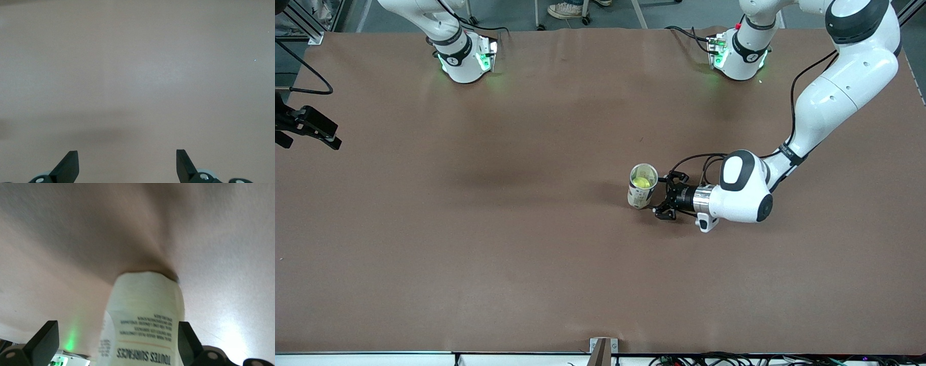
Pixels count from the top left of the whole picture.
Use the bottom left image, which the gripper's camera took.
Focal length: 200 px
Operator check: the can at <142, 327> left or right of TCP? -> right
